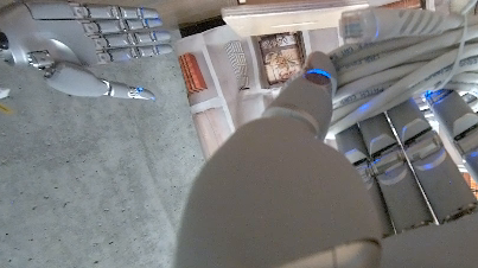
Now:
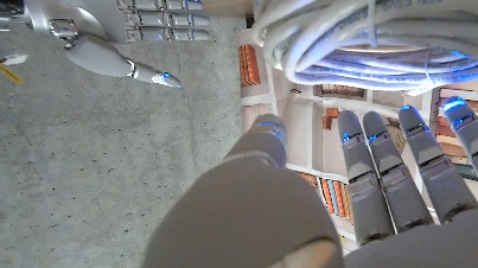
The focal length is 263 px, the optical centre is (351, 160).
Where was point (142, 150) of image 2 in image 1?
[97, 177]
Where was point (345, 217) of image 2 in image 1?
hidden
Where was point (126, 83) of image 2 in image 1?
[64, 113]
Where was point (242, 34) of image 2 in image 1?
[179, 45]
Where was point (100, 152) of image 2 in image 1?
[50, 187]
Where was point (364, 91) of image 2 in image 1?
hidden
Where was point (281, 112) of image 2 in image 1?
[234, 113]
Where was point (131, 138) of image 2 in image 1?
[81, 167]
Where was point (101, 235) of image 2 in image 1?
out of view
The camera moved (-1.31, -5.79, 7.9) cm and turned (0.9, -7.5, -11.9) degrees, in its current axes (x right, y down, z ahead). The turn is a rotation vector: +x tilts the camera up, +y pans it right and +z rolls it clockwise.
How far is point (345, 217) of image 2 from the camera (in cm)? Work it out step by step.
In image 1: hidden, so can't triangulate
Depth by eye ≈ 77.3 cm
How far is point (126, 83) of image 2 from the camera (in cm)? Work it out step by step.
In image 1: (64, 113)
Lens distortion: small, but non-square pixels can throw off triangulation
Depth by eye ≈ 73.4 cm
